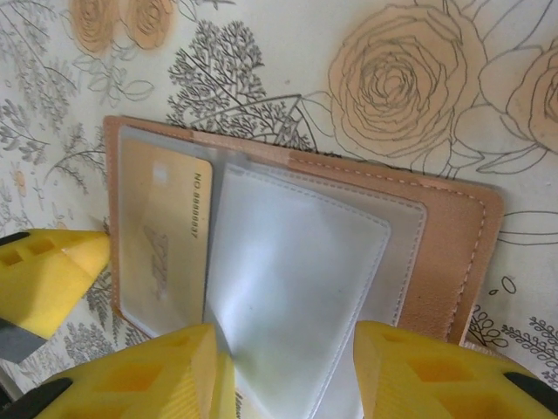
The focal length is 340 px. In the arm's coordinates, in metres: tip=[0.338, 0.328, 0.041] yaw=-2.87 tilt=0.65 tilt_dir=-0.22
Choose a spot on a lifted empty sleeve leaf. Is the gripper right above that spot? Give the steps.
Lifted empty sleeve leaf: at (288, 279)
Spot straight below the gripper: (322, 309)
Offset right in the picture ≈ -0.012 m
Offset up in the picture ≈ 0.008 m
Picture right, in the arm's axes = (cos(yaw), sin(yaw)) = (cos(-2.87), sin(-2.87)) = (-0.963, -0.268)
Picture up, in the arm's axes = (-sin(yaw), cos(yaw)) = (0.268, -0.963)
Move = offset right · picture right + offset up · picture up = -0.012 · (-0.963, -0.268) + 0.008 · (0.268, -0.963) = (0.014, -0.004) m
New position = tip + move = (0.338, 0.328) + (0.014, -0.004) = (0.352, 0.324) m
Length of the move = √(0.014² + (-0.004)²) = 0.015 m
Lined up (within 0.02 m)? 0.015 < 0.02, so yes
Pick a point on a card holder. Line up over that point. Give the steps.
Card holder: at (453, 253)
Spot straight below the gripper: (322, 309)
Offset right in the picture ≈ 0.037 m
Offset up in the picture ≈ 0.023 m
Picture right, in the arm's axes = (cos(yaw), sin(yaw)) = (cos(-2.87), sin(-2.87)) = (-0.963, -0.268)
Picture up, in the arm's axes = (-sin(yaw), cos(yaw)) = (0.268, -0.963)
Move = offset right · picture right + offset up · picture up = 0.037 · (-0.963, -0.268) + 0.023 · (0.268, -0.963) = (-0.029, -0.032) m
New position = tip + move = (0.338, 0.328) + (-0.029, -0.032) = (0.309, 0.296) m
Length of the move = √((-0.029)² + (-0.032)²) = 0.043 m
Lined up before the move (within 0.02 m)? 0.043 ≥ 0.02, so no
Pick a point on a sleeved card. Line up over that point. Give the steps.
Sleeved card: at (166, 236)
Spot straight below the gripper: (322, 309)
Offset right in the picture ≈ -0.075 m
Offset up in the picture ≈ 0.016 m
Picture right, in the arm's axes = (cos(yaw), sin(yaw)) = (cos(-2.87), sin(-2.87)) = (-0.963, -0.268)
Picture up, in the arm's axes = (-sin(yaw), cos(yaw)) = (0.268, -0.963)
Move = offset right · picture right + offset up · picture up = -0.075 · (-0.963, -0.268) + 0.016 · (0.268, -0.963) = (0.077, 0.005) m
New position = tip + move = (0.338, 0.328) + (0.077, 0.005) = (0.415, 0.333) m
Length of the move = √(0.077² + 0.005²) = 0.077 m
Lined up before the move (within 0.02 m)? 0.077 ≥ 0.02, so no
